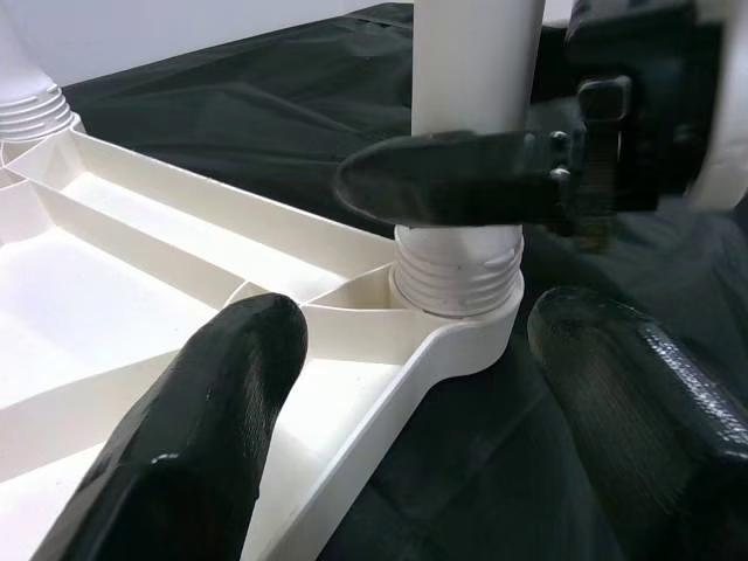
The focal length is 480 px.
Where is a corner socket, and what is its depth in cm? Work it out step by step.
Location: (455, 281)
Opposite edges: (389, 273), (520, 273)
Size in pixels = 520 - 389 = 131 px
Physical size ~ 5.1 cm
Distance = focal length * physical size / size in pixels = 480 * 5.1 / 131 = 18.7 cm
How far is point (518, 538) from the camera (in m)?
0.14
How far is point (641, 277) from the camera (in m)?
0.23
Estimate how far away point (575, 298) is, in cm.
8.8
